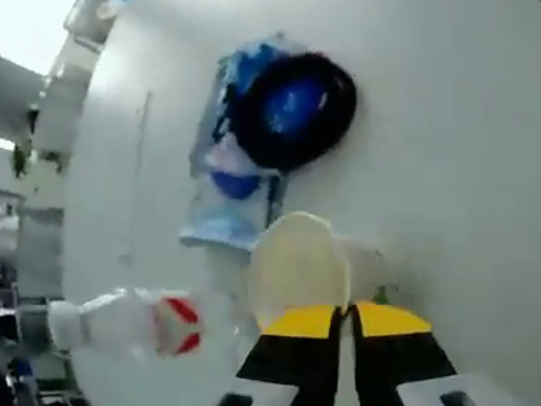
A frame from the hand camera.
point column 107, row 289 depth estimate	50.2cm.
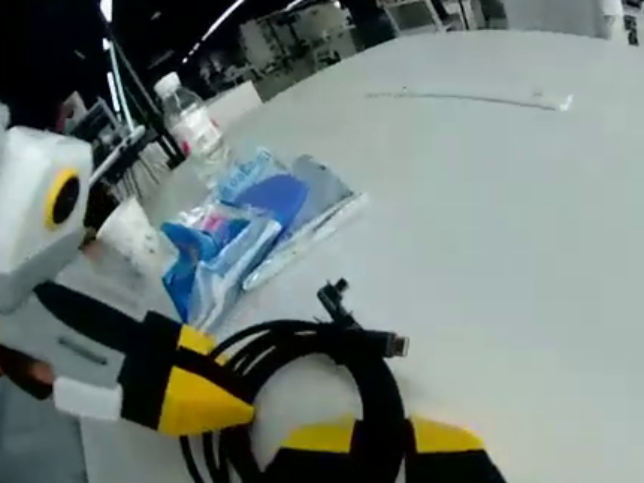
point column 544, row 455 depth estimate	7.4cm.
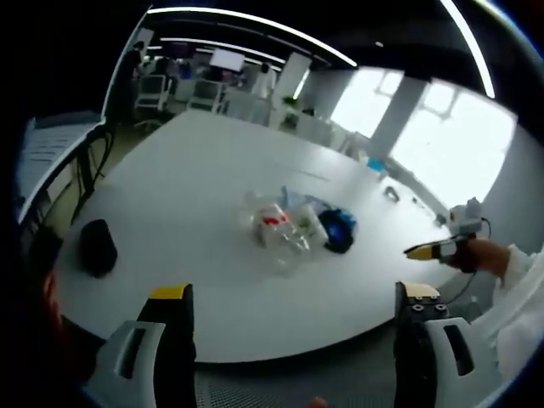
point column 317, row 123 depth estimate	167.8cm.
